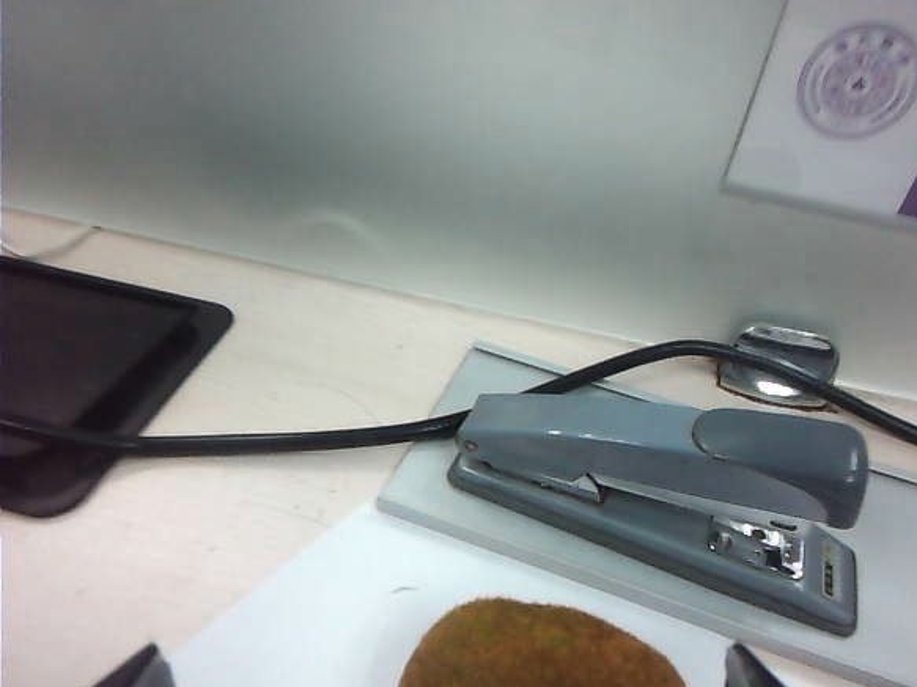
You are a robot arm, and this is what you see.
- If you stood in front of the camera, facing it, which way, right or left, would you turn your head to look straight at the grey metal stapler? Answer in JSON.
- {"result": "left"}
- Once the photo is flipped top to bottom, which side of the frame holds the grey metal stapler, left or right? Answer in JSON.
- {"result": "right"}
